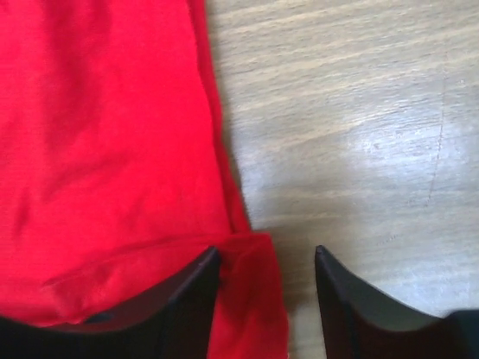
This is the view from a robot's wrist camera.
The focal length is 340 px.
Q: Depth of the red cloth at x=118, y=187 from the viewer, in centimeters? Format: JSON
A: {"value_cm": 16.2}
Q: right of the claw: the red cloth? Format: JSON
A: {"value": false}
